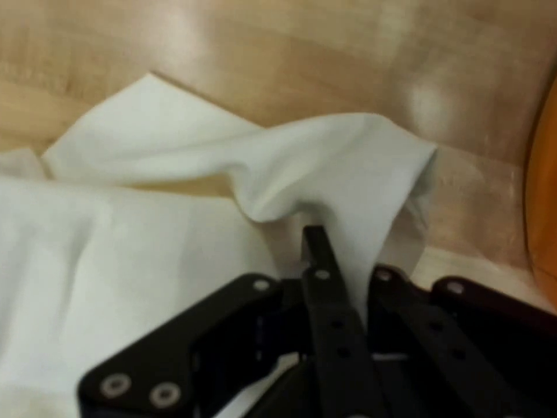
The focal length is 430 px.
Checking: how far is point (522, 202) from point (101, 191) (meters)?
Roughly 0.208 meters.
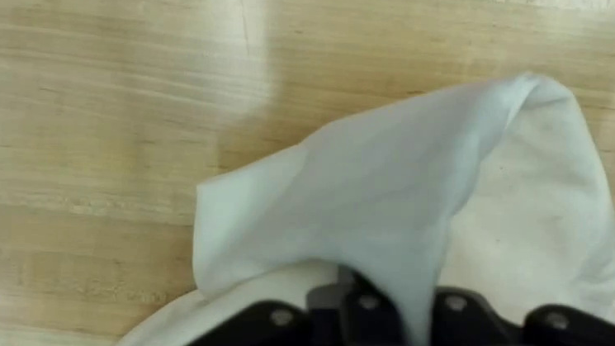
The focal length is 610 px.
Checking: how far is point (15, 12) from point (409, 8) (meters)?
Roughly 0.184 meters.
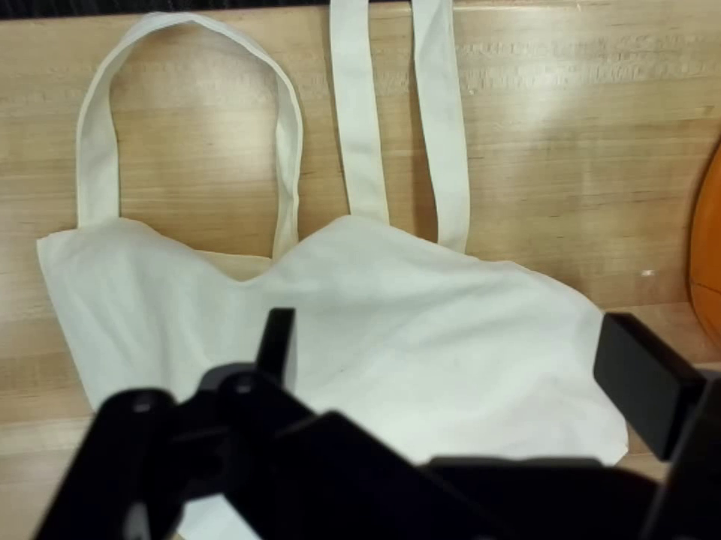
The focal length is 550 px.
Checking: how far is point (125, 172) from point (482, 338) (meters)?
Roughly 0.242 meters.
